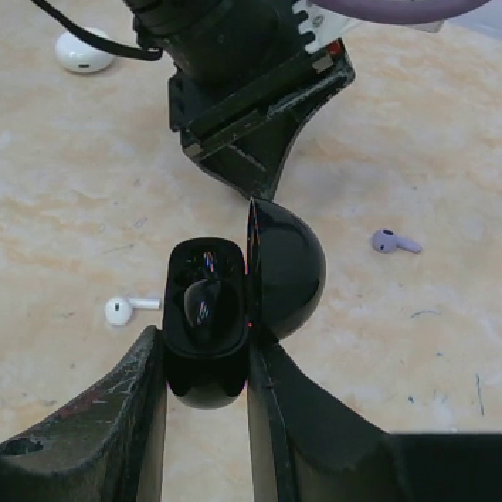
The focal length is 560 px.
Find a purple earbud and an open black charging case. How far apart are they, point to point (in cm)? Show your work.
Purple earbud: pixel (394, 243), depth: about 35.7 cm
Open black charging case: pixel (204, 289), depth: about 12.7 cm
Offset across the image: about 11.4 cm
Depth offset = 35.7 - 12.7 = 23.0 cm
Distance = sqrt(offset across the image^2 + depth offset^2) = sqrt(11.4^2 + 23.0^2) = 25.7 cm
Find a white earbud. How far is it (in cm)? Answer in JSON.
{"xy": [124, 309], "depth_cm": 31.3}
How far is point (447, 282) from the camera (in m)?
0.35
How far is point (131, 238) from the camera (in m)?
0.36
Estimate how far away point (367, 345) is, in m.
0.32
